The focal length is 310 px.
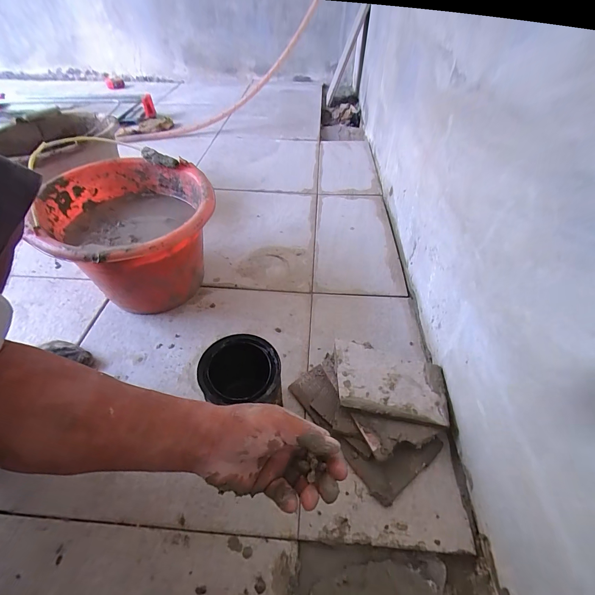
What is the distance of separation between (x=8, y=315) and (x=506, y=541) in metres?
0.518

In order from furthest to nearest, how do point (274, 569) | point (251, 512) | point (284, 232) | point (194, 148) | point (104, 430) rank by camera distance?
point (194, 148) > point (284, 232) > point (251, 512) > point (274, 569) > point (104, 430)

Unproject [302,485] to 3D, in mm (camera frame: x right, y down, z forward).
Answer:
(5, 172, 284)

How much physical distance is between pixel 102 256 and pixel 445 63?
61.7 centimetres

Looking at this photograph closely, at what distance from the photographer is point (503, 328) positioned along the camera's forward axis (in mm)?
321

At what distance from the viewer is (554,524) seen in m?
0.254

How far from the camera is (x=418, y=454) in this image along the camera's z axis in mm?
415

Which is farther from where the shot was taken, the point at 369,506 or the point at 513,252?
the point at 369,506

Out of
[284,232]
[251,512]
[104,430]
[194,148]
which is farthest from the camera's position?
[194,148]

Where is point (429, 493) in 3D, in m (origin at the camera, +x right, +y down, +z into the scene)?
(0.166, 0.247, 0.392)

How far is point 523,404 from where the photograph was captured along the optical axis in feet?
0.944

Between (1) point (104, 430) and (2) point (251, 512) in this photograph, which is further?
(2) point (251, 512)

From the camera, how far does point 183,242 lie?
0.475 m

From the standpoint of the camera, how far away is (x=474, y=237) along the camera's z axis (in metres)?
0.389

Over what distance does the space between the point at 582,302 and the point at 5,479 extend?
660 mm

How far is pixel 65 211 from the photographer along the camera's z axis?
21.99 inches

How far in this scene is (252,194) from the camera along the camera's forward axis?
94.2 centimetres

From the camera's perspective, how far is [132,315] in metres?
0.591

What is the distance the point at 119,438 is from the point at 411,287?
0.550m

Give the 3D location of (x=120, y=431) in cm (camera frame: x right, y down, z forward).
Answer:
(-14.6, 11.0, 25.6)

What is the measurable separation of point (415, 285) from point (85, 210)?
0.649 meters

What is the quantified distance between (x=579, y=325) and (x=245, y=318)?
47.5 cm
